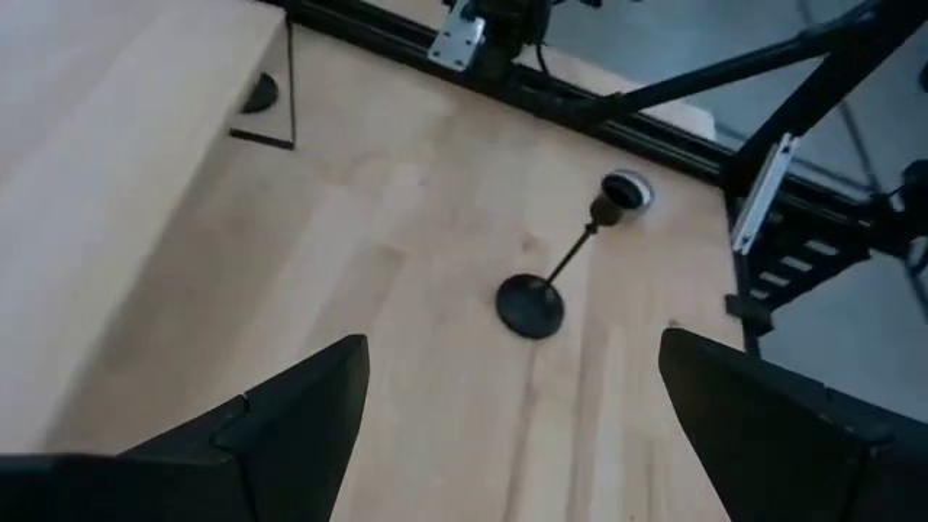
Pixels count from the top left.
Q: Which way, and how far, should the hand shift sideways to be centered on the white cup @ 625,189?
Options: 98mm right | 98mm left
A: 98mm right
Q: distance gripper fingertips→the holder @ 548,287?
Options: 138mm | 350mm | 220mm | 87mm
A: 350mm
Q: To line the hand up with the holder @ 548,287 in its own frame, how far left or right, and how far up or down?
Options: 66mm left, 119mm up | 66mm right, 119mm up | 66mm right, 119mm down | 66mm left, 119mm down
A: 66mm right, 119mm down
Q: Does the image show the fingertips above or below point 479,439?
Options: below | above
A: above
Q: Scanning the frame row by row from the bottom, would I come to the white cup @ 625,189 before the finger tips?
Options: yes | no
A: no
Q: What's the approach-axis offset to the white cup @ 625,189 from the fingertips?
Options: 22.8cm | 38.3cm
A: 22.8cm
